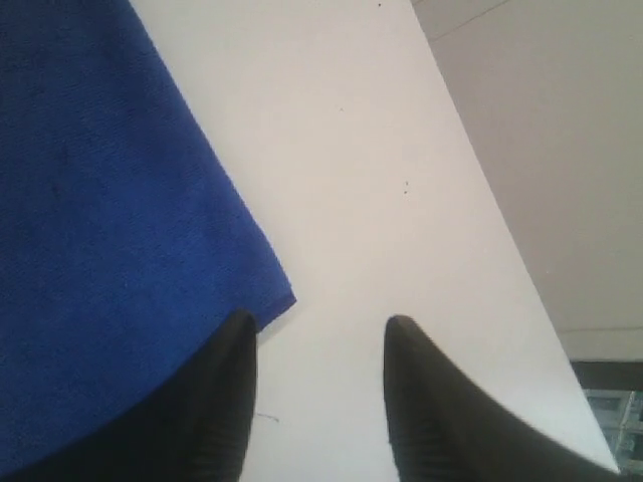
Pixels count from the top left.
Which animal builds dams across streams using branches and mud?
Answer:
A beaver
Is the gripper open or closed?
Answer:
The gripper is open.
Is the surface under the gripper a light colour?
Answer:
Yes, it is.
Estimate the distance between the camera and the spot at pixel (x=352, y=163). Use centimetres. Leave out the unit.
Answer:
27.2
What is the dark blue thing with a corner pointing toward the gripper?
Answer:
A cloth or towel
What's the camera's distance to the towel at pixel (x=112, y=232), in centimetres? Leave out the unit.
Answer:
16.4
